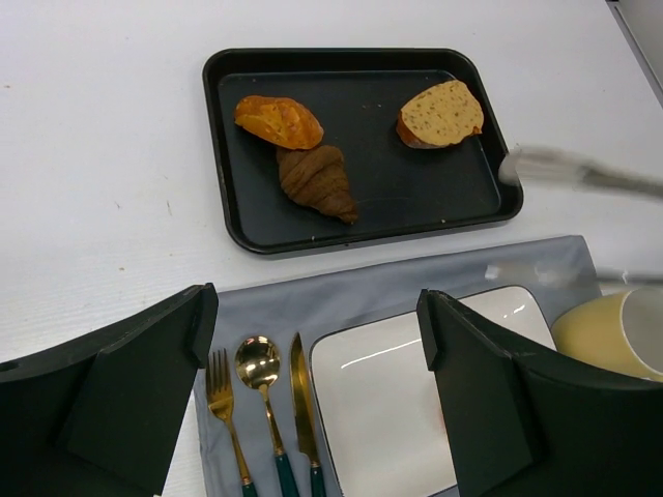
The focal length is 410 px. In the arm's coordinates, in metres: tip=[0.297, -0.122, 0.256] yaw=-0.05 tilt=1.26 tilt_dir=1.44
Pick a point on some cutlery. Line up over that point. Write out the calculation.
Cutlery: at (256, 357)
Going straight down, the gripper lands at: (262, 362)
Error right in the picture ≈ -0.005 m
Error up in the picture ≈ 0.004 m
Picture right, in the arm's axes = (cos(yaw), sin(yaw)) = (cos(-0.05), sin(-0.05)) = (0.999, -0.050)
Picture up, in the arm's axes = (-sin(yaw), cos(yaw)) = (0.050, 0.999)
Move = error right × picture right + error up × picture up = -0.005 × (0.999, -0.050) + 0.004 × (0.050, 0.999) = (-0.005, 0.004) m
New position = tip + move = (0.297, -0.122) + (-0.005, 0.004) = (0.292, -0.118) m
Distance to move = √((-0.005)² + 0.004²) = 0.006 m
Lined up already (within 0.02 m)? 0.006 < 0.02, so yes
